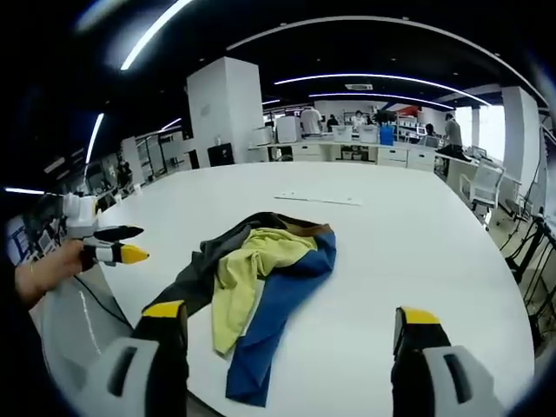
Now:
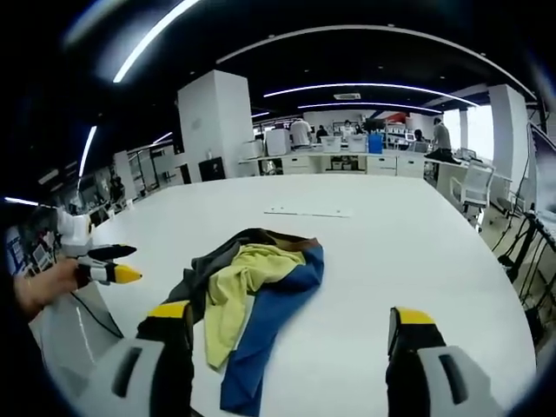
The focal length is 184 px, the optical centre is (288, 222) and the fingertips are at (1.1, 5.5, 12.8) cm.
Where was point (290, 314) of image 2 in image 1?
[301, 299]
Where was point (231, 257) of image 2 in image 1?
[241, 240]
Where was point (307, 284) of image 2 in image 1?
[318, 270]
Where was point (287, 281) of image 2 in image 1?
[298, 266]
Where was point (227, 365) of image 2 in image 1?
[234, 351]
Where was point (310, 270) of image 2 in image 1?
[322, 256]
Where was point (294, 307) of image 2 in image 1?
[305, 292]
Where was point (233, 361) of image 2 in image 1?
[241, 348]
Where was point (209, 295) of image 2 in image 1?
[218, 279]
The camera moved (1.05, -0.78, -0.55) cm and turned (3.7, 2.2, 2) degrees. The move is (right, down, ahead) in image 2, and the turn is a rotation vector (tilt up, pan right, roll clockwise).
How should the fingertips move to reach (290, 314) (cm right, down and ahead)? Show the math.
Match in image 1: (301, 299)
Lens distortion: small
Without the rotation = (301, 299) rotated by (-3.7, -2.2, -2) degrees = (297, 313)
Parallax in x = 297 - 290 = 7 px, too small to triangulate
Depth ≈ 25.2 cm
Right of the camera ≈ 0.4 cm
Down from the camera ≈ 13.7 cm
Offset = (right, down, depth) - fingertips = (0.4, 13.7, 25.2) - (1.1, 5.5, 12.8) = (-0.7, 8.2, 12.4) cm
Would the fingertips close on that exact spot? no
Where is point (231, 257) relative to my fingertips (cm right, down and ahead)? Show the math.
Match in image 1: (241, 240)
Lens distortion: small
Without the rotation = (241, 240) rotated by (-3.7, -2.2, -2) degrees = (234, 254)
Parallax in x = 234 - 231 = 3 px, too small to triangulate
Depth ≈ 34.7 cm
Right of the camera ≈ -11.2 cm
Down from the camera ≈ 6.9 cm
Offset = (right, down, depth) - fingertips = (-11.2, 6.9, 34.7) - (1.1, 5.5, 12.8) = (-12.3, 1.4, 21.9) cm
Would the fingertips close on that exact spot? no
